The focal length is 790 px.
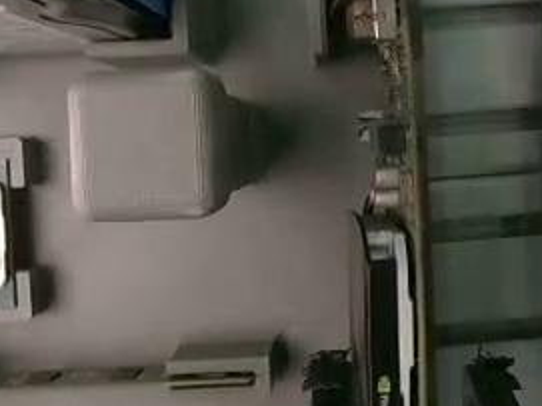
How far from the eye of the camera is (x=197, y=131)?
152 mm

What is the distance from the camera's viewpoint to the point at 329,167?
0.291m

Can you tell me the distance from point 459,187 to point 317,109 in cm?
6.1

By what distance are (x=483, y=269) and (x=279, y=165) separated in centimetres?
8.6

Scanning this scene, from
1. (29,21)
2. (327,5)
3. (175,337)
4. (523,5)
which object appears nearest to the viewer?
(29,21)

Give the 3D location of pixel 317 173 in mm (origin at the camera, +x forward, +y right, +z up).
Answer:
(292, 17, 11)

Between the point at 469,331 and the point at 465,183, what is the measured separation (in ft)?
0.185

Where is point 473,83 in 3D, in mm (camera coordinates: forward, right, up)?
(286, 75, 45)

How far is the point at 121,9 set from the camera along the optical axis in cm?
22.3

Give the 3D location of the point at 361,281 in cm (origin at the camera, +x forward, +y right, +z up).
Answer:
(22.6, 2.6, -2.2)

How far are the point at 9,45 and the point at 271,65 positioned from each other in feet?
0.291

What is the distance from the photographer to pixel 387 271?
8.49 inches

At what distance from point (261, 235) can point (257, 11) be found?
8.3cm

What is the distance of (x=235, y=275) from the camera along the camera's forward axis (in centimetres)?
29.8

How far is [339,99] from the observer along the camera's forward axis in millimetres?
289

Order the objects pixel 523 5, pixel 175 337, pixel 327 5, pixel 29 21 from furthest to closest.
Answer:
pixel 175 337 → pixel 523 5 → pixel 327 5 → pixel 29 21

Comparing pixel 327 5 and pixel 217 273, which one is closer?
pixel 327 5

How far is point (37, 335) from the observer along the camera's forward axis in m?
0.306

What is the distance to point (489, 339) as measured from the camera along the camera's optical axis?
29.5 cm

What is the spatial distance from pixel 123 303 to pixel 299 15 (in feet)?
0.409

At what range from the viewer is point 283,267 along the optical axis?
11.65 inches
